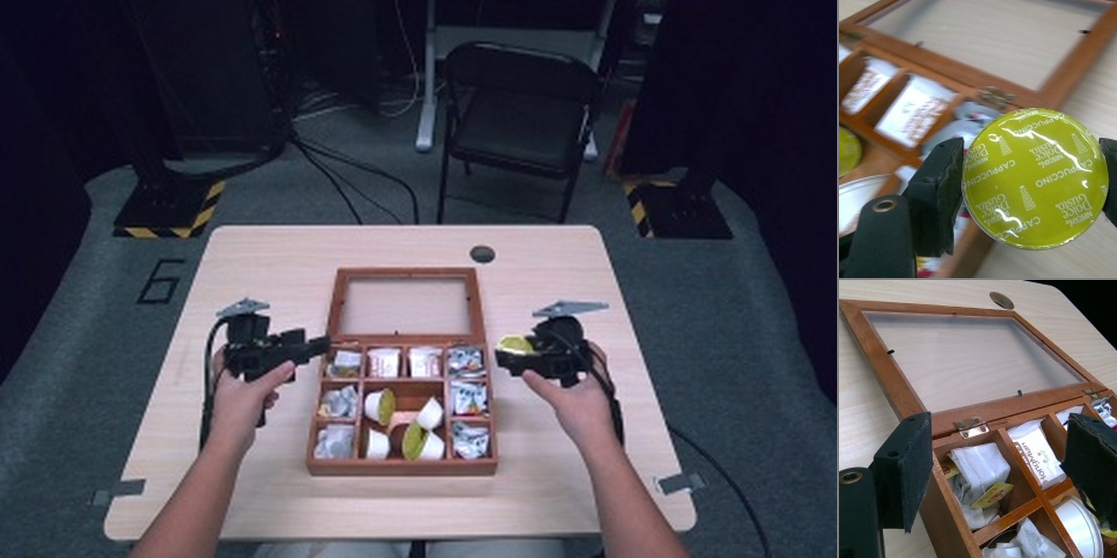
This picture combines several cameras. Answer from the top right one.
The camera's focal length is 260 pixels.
Distance (the spot at (x=1051, y=177), the green-lidded capsule at (x=1033, y=176))	6 mm
distance from the spot at (x=1048, y=36) to the spot at (x=992, y=24)	69 mm
the spot at (x=863, y=77) distance from the spot at (x=979, y=150)	202 mm
